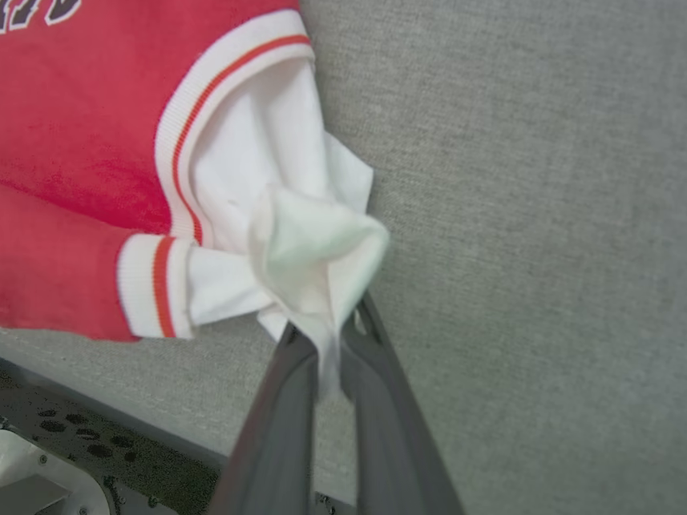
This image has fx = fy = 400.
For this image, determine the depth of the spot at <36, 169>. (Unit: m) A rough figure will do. 0.16 metres
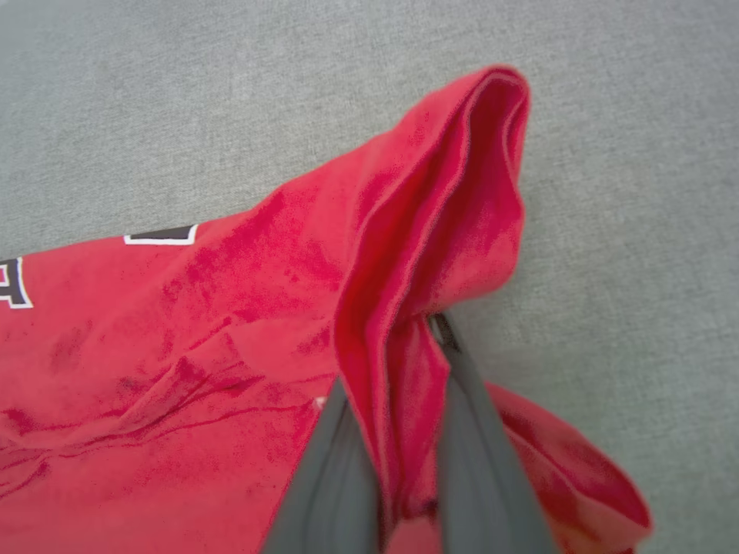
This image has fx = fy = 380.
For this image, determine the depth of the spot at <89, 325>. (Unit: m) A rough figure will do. 0.16 metres
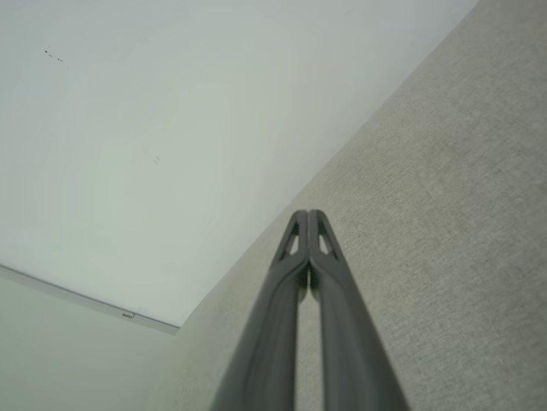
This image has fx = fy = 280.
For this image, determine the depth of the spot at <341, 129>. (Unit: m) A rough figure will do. 0.60 metres
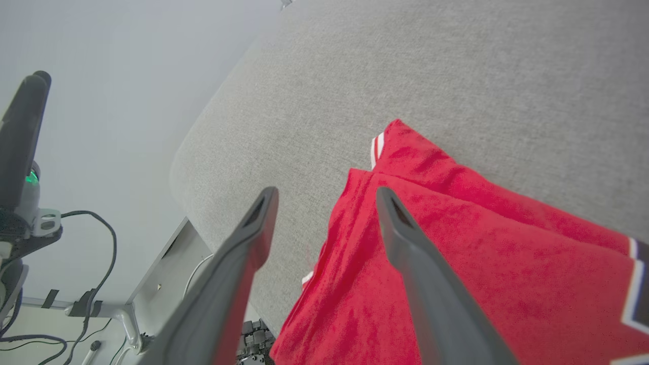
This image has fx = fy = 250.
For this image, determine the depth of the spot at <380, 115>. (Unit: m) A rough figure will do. 0.24 metres
